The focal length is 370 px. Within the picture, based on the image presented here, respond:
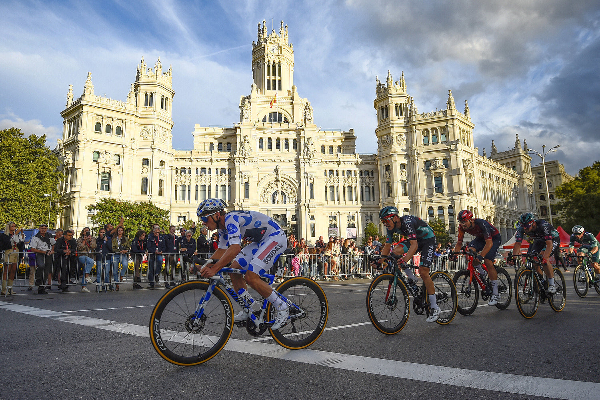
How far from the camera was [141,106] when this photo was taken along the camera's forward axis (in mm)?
56438

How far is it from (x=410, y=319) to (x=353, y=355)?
2969 mm

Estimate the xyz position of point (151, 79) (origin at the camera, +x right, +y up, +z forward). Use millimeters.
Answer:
(-23345, 18833, 57500)

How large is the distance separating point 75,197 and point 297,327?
54.1 metres

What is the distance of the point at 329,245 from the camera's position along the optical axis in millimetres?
17891

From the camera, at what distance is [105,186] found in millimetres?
52219

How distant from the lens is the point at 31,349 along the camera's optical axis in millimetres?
4285

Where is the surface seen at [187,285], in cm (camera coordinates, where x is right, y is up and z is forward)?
(-115, -87, 377)

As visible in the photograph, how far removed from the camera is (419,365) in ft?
11.8

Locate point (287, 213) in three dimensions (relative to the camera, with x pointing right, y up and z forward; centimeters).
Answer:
(-214, -220, 6034)

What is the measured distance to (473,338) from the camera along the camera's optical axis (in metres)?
4.89

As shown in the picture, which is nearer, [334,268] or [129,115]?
[334,268]

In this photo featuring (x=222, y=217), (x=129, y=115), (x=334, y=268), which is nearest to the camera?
(x=222, y=217)

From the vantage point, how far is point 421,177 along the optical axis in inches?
2404

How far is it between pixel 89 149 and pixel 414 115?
167 feet

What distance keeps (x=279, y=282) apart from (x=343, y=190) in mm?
48651

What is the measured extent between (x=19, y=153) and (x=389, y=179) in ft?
169

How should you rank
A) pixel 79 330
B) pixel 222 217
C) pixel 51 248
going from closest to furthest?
pixel 222 217 → pixel 79 330 → pixel 51 248

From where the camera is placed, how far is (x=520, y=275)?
6.71 m

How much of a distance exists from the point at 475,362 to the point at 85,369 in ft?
12.6

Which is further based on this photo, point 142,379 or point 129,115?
point 129,115

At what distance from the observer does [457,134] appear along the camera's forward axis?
60969 mm

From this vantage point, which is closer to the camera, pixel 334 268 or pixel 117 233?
pixel 117 233
